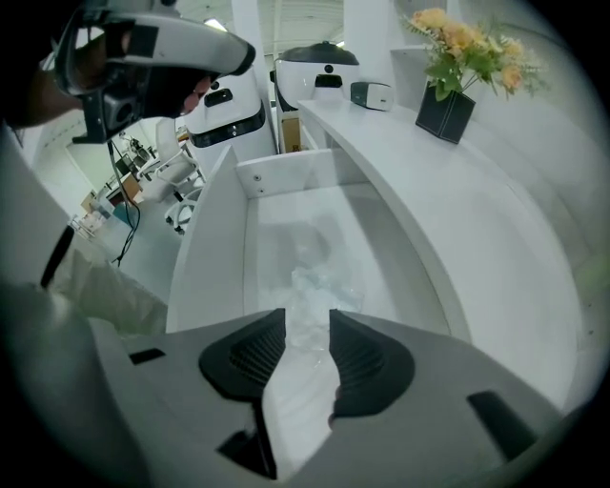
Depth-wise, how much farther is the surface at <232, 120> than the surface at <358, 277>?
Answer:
48.0 cm more distance.
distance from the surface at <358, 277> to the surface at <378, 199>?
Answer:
Just about 18.3 cm.
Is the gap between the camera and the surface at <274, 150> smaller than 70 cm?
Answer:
No.
